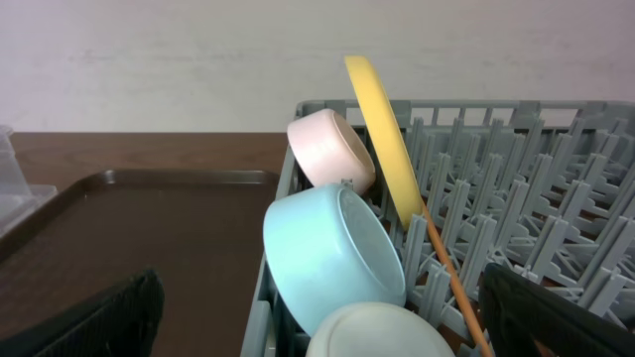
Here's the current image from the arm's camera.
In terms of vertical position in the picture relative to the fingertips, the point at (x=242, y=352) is further down.
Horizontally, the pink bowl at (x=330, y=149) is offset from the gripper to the right.
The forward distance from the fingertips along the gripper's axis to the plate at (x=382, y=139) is 16.0 centimetres.
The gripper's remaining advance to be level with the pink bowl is 22.9 centimetres.
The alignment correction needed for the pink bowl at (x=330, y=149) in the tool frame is 1.5 centimetres to the right and 3.6 centimetres down.
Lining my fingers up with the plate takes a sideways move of 5.0 centimetres to the right.
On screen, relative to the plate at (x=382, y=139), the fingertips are lower.
